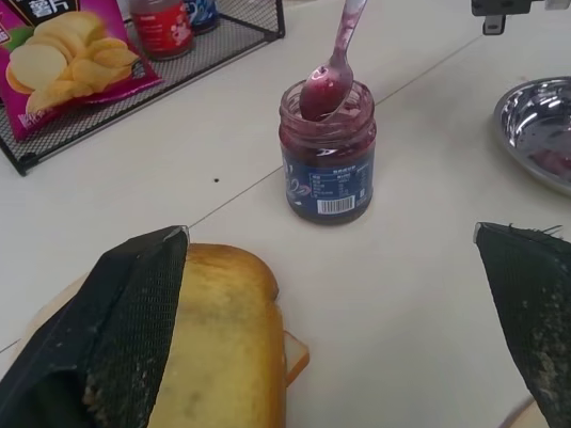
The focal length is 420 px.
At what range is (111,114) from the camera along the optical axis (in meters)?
0.394

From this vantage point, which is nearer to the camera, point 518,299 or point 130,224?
point 518,299

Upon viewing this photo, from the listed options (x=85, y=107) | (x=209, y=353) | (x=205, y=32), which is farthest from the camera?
(x=205, y=32)

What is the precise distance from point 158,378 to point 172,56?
435 mm

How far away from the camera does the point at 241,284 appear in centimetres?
21.8

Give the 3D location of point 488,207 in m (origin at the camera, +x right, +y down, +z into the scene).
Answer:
(0.132, -0.004, 0.273)

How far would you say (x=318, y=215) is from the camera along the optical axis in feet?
0.885

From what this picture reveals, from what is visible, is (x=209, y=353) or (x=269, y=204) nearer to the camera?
(x=209, y=353)

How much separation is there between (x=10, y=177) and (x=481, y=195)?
0.364m

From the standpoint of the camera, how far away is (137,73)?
0.404 m

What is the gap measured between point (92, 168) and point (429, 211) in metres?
0.264

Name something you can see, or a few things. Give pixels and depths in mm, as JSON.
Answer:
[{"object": "round steel dish", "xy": [570, 135], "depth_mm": 306}, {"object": "spoon", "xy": [335, 60], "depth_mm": 224}]

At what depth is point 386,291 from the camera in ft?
0.787

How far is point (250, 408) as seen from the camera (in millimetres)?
177

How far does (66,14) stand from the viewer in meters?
0.330

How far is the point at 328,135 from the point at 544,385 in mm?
173

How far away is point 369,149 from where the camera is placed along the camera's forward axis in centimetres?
24.5

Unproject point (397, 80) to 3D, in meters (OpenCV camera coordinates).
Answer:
(0.105, -0.125, 0.392)
